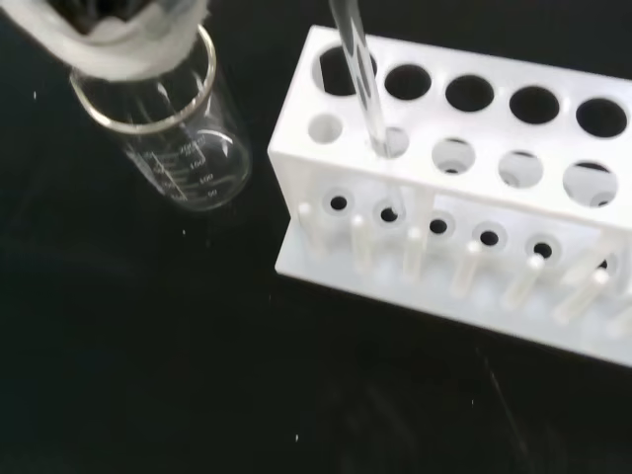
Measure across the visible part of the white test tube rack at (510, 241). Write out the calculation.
Physical span ≈ 13.3 cm
Edge pixels: (439, 315), (486, 57)
Apparent span = √((486 − 439)² + (315 − 57)²) = 262 px
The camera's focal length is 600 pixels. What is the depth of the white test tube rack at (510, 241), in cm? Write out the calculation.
Depth = focal length × physical span ÷ apparent span = 600 × 13.3 ÷ 262 = 30.5 cm
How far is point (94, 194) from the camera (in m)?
0.378
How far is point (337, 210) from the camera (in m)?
0.352
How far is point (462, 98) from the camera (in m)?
0.369
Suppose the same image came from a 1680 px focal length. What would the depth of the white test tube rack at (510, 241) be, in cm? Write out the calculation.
Depth = focal length × physical span ÷ apparent span = 1680 × 13.3 ÷ 262 = 85.3 cm
